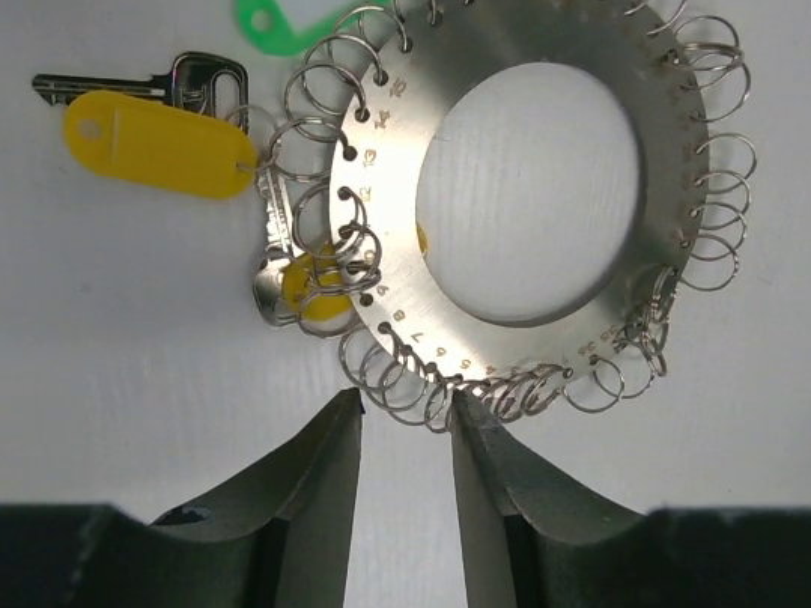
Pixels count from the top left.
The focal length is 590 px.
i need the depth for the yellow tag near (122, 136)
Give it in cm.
15.2 centimetres
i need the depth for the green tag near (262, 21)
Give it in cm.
15.6 centimetres
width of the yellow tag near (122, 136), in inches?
0.8 inches
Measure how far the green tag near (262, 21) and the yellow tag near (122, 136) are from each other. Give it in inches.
1.9 inches
